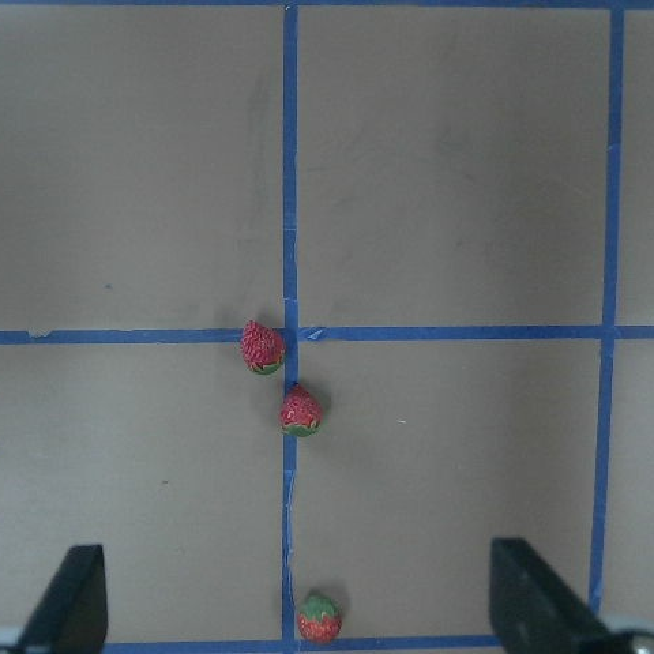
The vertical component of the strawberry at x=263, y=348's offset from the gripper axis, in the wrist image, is 17 mm up.
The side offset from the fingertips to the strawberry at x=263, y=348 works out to 3 mm left.
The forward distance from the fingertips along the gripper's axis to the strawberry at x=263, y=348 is 273 mm.
